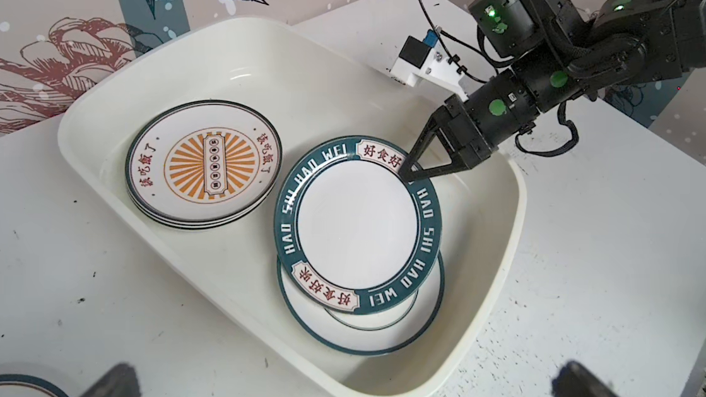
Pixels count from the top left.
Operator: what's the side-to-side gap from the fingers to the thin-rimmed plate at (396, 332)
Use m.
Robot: 0.057 m to the right
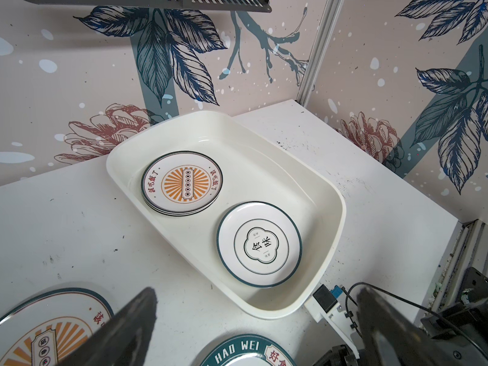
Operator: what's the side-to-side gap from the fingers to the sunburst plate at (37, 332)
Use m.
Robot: 0.313 m to the left
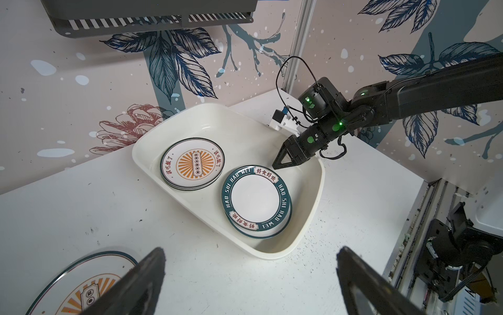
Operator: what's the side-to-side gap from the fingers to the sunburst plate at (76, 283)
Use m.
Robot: 0.325 m to the left
